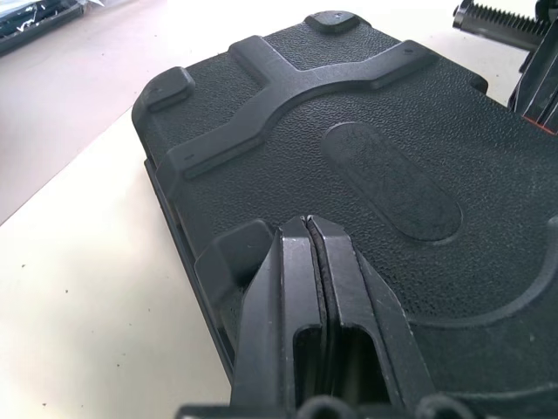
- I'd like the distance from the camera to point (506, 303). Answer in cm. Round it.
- The distance from the camera to point (506, 303) is 10 centimeters.
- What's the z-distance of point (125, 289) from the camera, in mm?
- Point (125, 289) lies at roughly 160 millimeters from the camera.
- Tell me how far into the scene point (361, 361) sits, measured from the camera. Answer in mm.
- Point (361, 361) sits 59 millimeters from the camera.
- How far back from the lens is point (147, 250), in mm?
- From the viewpoint of this photo, point (147, 250) is 172 millimeters away.
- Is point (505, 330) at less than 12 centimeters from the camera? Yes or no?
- Yes
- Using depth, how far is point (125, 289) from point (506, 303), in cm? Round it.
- Going straight from point (125, 289) to point (506, 303) covers 15 centimeters.
